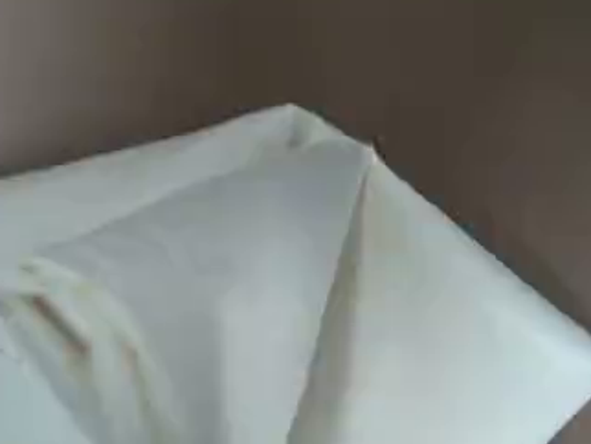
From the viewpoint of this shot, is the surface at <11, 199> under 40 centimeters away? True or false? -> true
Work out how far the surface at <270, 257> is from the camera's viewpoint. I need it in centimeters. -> approximately 17.3 centimeters
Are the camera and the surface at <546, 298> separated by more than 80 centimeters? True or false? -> false
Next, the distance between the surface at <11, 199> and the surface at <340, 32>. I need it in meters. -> approximately 0.140 meters
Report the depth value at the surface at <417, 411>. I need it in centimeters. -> approximately 24.1 centimeters
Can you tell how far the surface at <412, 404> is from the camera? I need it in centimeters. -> approximately 24.0 centimeters
